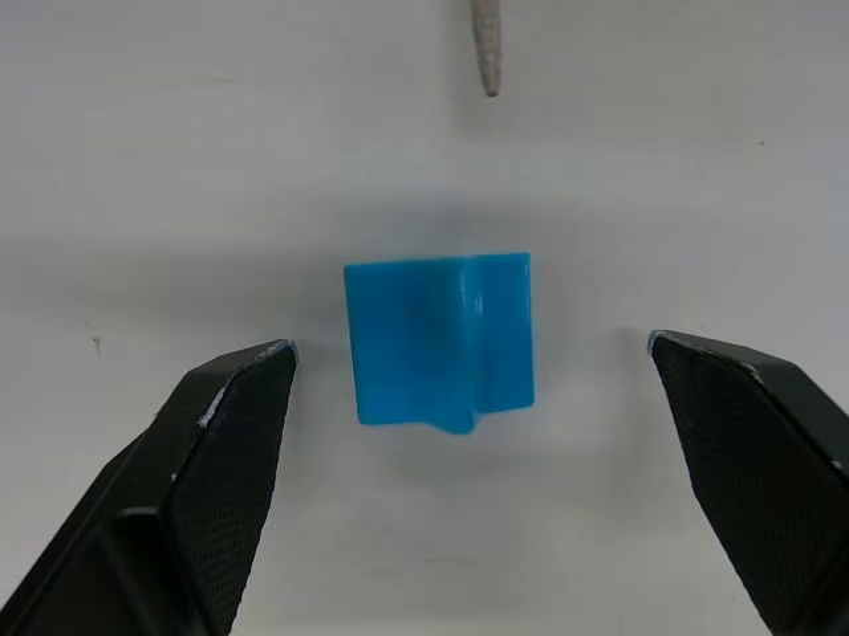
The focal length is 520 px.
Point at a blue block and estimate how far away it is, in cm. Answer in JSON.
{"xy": [441, 325], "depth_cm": 8.9}
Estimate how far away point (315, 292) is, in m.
0.106
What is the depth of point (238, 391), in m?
0.073
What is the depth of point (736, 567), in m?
0.077
